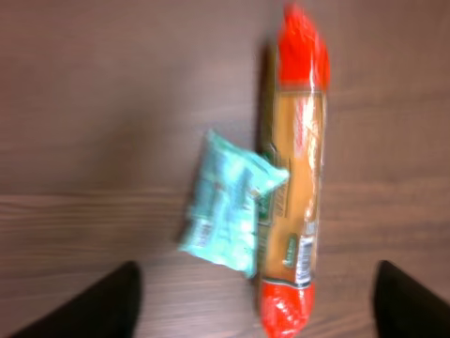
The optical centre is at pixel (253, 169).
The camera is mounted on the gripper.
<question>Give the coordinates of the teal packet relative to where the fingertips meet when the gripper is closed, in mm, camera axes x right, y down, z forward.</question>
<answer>-12, -26, 207</answer>
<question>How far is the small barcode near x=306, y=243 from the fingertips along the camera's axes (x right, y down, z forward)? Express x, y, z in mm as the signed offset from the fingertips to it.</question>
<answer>54, 39, 204</answer>
